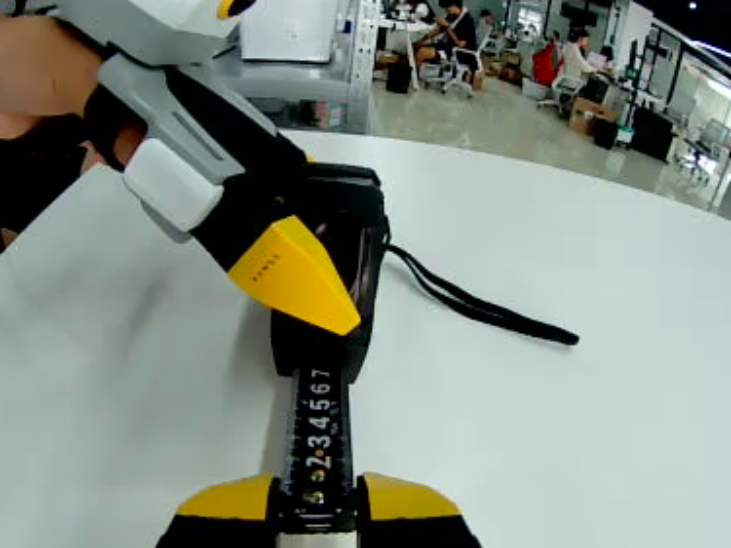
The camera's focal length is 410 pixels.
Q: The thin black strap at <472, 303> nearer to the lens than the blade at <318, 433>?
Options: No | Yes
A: No
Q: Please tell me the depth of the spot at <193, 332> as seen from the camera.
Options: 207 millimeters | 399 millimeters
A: 207 millimeters
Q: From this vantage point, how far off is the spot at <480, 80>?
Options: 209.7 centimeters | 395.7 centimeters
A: 395.7 centimeters
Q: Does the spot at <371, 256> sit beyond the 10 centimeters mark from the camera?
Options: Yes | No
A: Yes
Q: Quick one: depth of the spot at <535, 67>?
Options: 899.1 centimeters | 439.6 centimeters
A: 439.6 centimeters
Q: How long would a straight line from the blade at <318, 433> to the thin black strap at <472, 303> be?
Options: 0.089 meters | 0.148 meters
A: 0.148 meters
